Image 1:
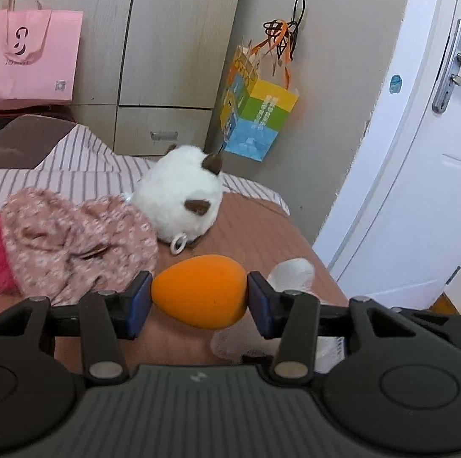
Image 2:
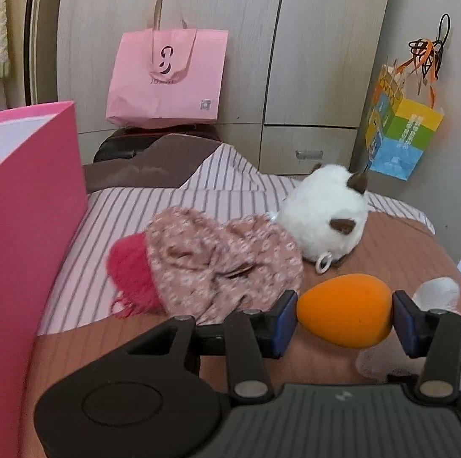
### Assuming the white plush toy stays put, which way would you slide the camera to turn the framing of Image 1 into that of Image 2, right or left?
left

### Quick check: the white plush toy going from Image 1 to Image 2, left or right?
right

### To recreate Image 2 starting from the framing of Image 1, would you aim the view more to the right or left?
left

